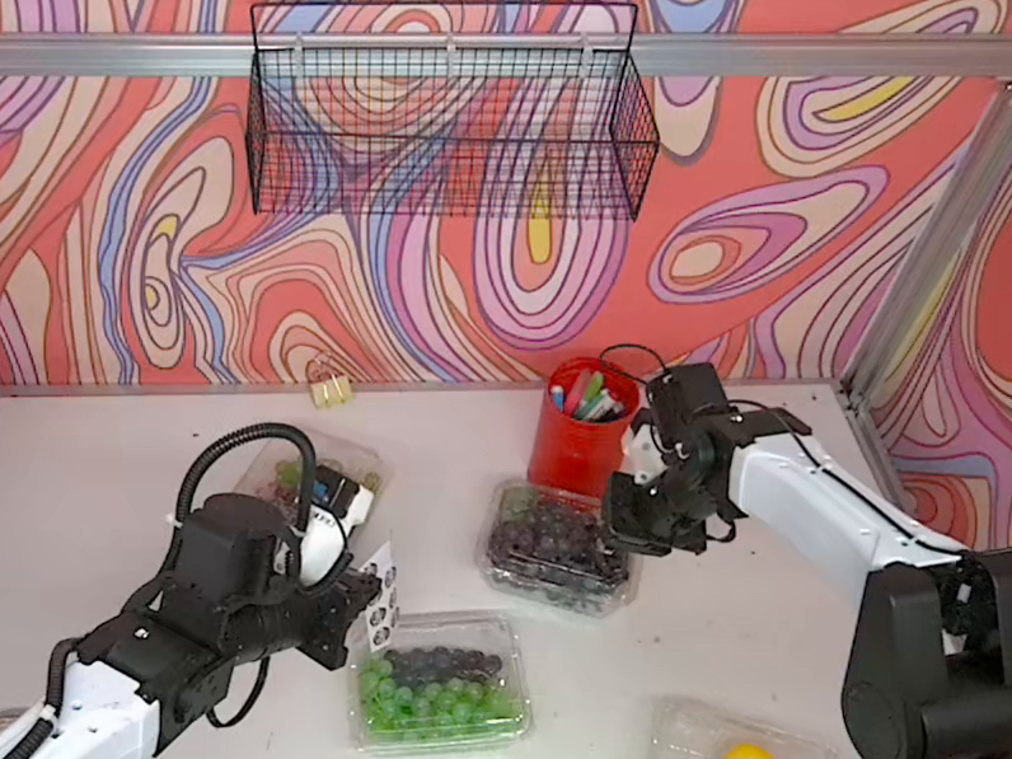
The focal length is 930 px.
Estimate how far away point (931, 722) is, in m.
0.533
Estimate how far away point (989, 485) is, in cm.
101.2
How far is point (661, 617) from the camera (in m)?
1.009
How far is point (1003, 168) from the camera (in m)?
0.988
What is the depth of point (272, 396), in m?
1.263
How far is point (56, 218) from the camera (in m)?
1.066
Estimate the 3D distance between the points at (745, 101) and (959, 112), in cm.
22.1
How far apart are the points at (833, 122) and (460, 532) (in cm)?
59.4
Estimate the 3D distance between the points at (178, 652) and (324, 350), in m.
0.673
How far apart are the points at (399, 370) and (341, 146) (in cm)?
33.3
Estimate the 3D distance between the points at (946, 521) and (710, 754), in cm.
44.4
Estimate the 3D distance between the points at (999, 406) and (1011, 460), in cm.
6.2
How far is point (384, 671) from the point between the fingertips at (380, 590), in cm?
15.3
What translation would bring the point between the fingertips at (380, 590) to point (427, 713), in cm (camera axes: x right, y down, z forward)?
4.5, 12.7, 7.8
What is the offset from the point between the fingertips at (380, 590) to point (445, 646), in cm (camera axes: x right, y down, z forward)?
6.8, 7.6, 15.2
